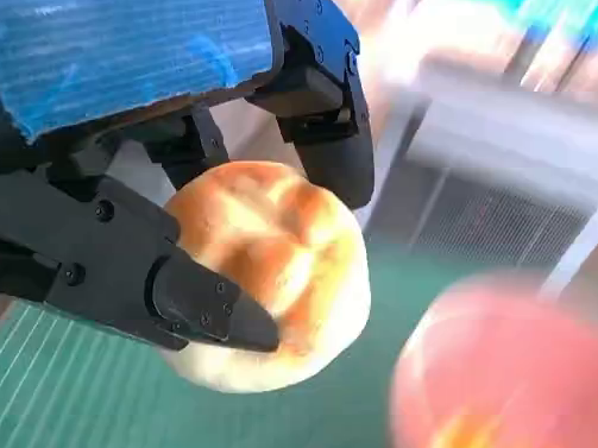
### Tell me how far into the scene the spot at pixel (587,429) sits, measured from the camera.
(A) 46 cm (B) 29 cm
B

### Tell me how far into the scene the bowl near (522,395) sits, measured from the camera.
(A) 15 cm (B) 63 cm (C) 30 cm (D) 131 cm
C

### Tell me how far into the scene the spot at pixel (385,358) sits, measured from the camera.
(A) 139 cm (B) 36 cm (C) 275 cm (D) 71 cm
B

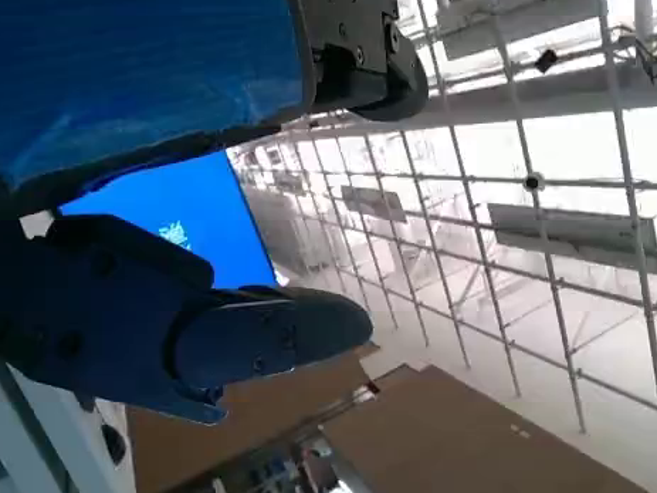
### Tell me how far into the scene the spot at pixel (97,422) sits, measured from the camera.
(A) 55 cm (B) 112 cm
B

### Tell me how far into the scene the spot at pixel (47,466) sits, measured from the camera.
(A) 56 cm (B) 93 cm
B

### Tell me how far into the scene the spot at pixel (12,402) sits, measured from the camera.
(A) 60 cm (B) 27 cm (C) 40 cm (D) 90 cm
D

